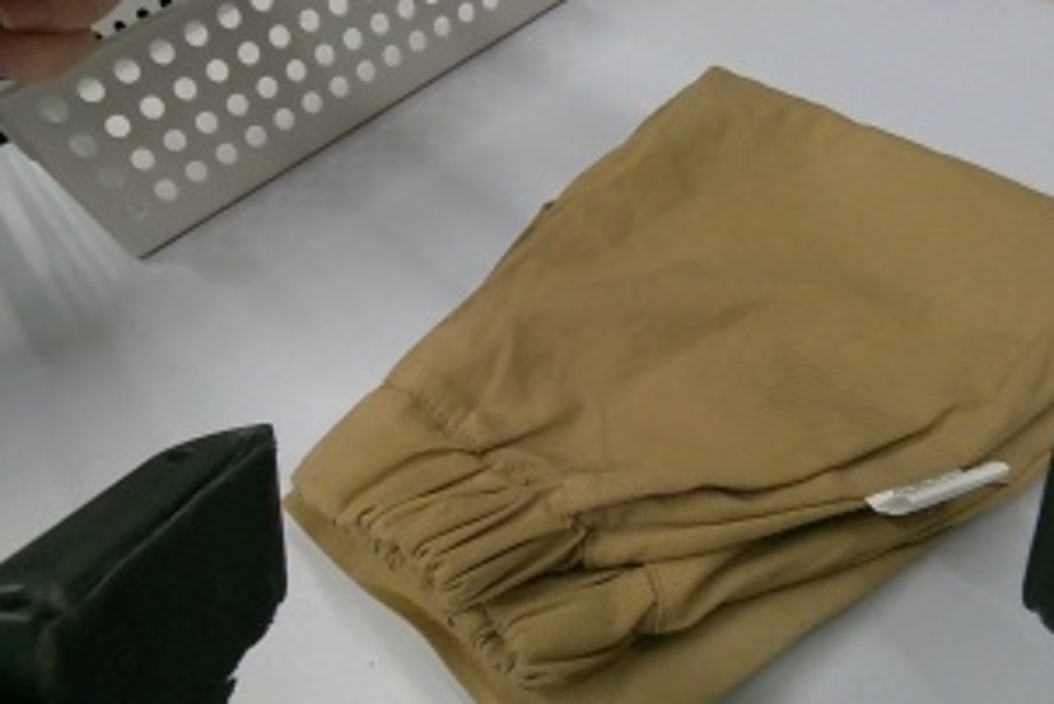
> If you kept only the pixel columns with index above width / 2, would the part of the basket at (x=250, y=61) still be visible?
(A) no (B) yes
A
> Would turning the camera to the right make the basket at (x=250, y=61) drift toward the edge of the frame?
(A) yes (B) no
A
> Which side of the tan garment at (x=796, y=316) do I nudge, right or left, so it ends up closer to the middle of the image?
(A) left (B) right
B
